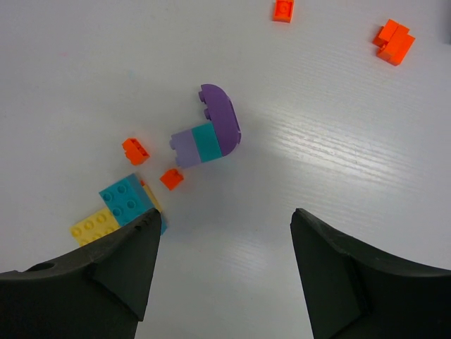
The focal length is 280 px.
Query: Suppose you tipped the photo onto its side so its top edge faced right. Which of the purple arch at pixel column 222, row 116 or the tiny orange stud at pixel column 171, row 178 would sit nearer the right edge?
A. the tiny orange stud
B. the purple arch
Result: B
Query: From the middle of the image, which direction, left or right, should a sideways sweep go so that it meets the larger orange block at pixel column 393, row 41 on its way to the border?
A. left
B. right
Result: B
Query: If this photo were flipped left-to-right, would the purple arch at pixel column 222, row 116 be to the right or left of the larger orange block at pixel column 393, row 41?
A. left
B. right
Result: B
